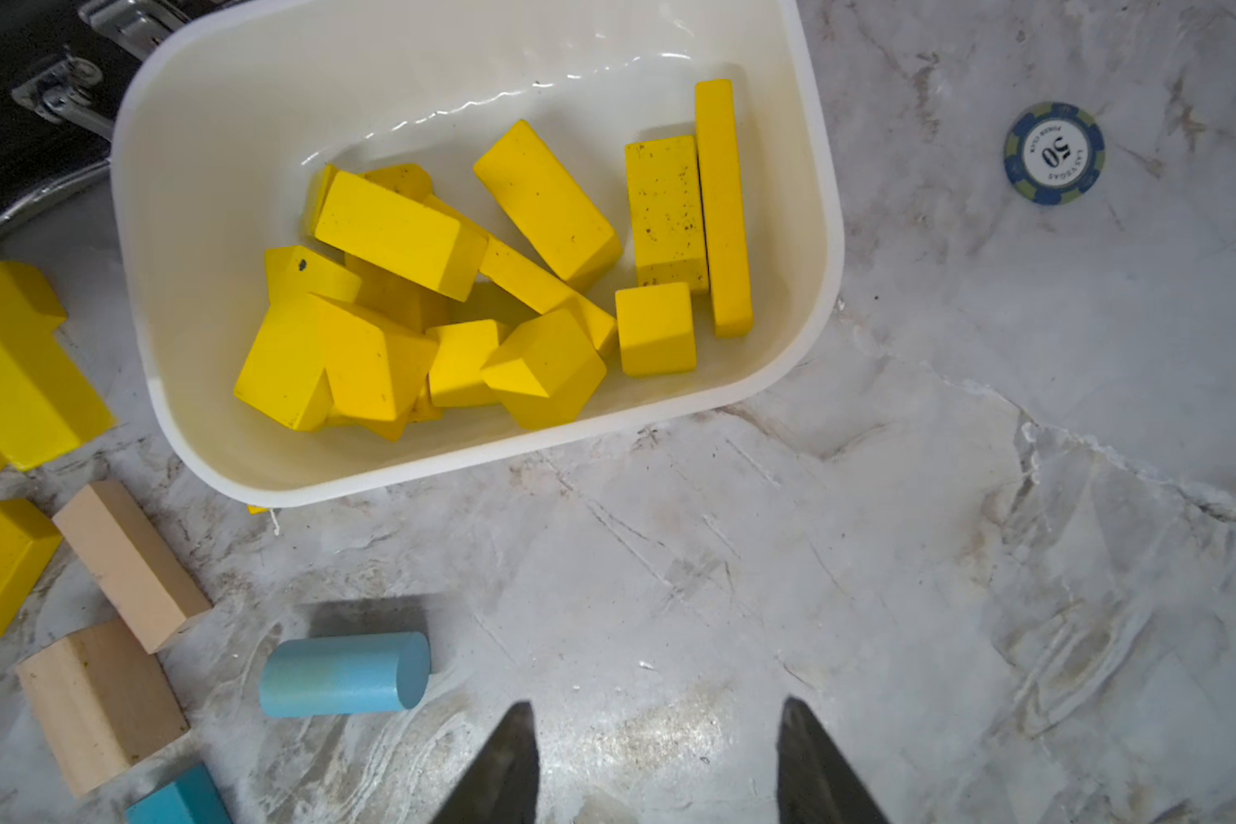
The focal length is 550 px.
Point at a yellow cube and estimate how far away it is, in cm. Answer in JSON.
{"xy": [542, 372], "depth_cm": 19.7}
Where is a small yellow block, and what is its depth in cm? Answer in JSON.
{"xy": [520, 171], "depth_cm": 21.8}
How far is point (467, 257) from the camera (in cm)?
20.4
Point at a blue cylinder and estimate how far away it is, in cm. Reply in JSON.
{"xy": [336, 675], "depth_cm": 22.8}
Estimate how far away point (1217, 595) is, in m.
0.231
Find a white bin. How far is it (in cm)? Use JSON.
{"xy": [390, 63], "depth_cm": 21.9}
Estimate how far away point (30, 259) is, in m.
0.268
